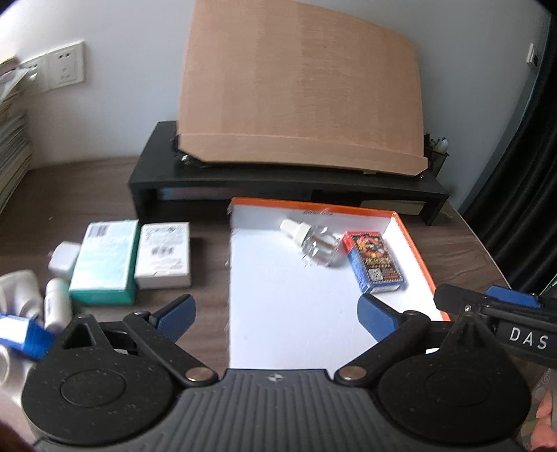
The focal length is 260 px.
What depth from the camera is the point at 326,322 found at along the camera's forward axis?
25.6 centimetres

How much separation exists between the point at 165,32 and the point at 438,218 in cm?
59.6

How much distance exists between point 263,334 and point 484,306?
0.192 metres

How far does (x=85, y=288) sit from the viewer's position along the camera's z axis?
0.201m

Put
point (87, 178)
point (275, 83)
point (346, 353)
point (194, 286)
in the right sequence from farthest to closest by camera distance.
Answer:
point (87, 178) > point (275, 83) > point (194, 286) > point (346, 353)

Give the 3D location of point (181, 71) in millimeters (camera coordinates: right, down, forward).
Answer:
(-160, -276, 345)

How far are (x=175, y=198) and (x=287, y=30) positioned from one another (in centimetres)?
29.2

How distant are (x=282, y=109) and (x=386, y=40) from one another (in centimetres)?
24.2

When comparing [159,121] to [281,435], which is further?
[159,121]

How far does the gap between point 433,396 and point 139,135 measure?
518mm

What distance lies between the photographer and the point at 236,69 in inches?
10.95

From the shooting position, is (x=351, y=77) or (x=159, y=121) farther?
(x=159, y=121)

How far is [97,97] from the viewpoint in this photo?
1.084 ft

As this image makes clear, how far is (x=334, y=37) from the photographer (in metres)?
0.295

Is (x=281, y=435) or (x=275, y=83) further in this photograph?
(x=275, y=83)

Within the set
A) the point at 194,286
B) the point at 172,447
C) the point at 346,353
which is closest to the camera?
the point at 172,447

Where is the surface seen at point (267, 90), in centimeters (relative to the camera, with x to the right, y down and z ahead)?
(-1.3, -18.8, 29.4)

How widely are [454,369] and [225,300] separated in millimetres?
232

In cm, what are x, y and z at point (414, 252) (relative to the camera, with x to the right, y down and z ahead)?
(16.9, 1.9, 29.1)

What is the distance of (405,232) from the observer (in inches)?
12.26

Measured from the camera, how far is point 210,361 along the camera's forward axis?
0.688 ft

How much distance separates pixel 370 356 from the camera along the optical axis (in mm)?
67

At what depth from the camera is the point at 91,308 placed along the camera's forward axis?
8.45 inches
